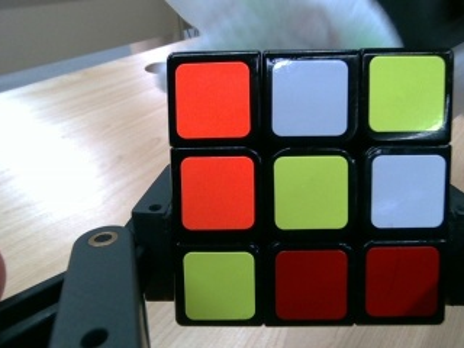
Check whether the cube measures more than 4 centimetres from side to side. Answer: no
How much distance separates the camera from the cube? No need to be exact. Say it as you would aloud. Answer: seven centimetres
